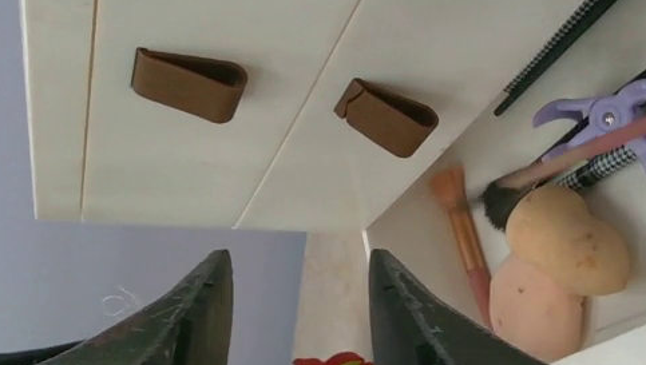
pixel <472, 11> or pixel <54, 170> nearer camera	pixel <472, 11>
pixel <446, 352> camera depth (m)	0.083
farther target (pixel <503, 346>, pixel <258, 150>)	pixel <258, 150>
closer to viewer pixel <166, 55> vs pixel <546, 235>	pixel <166, 55>
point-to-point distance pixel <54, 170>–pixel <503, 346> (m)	0.203
